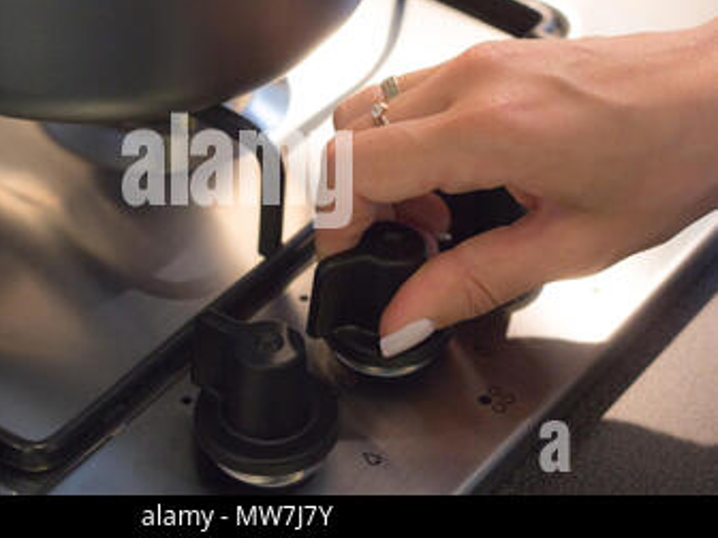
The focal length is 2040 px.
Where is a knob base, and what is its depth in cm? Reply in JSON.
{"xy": [268, 451], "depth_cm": 61.4}
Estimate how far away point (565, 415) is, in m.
0.657
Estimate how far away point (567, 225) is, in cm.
64.4
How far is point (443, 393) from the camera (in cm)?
65.5
